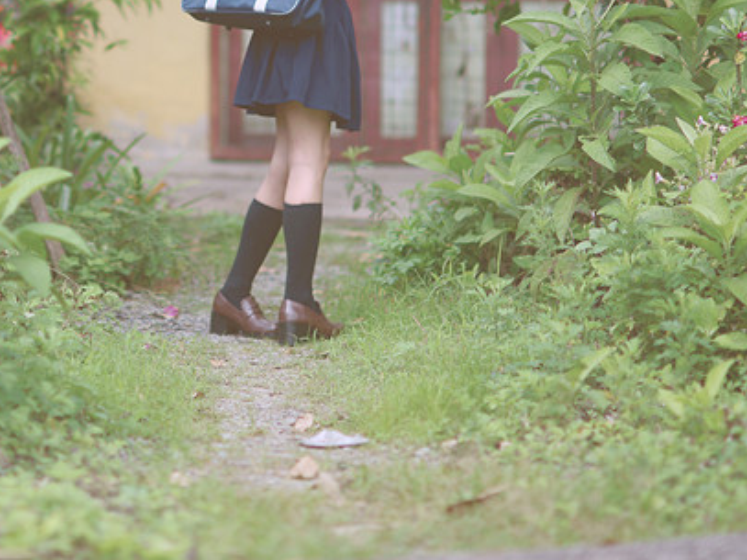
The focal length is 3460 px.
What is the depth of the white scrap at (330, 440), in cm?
722.0
